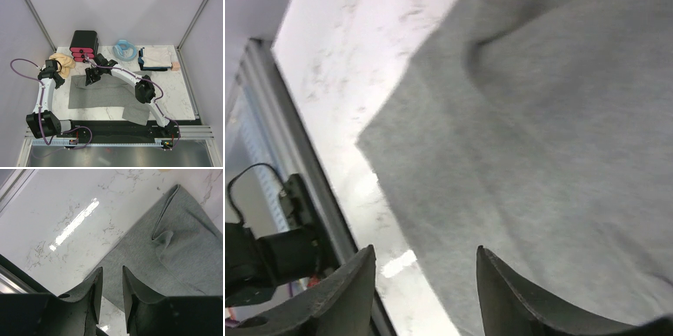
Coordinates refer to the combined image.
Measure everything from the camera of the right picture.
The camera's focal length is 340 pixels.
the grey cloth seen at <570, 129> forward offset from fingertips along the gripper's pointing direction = 9.4 centimeters.
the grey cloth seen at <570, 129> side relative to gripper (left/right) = Right.
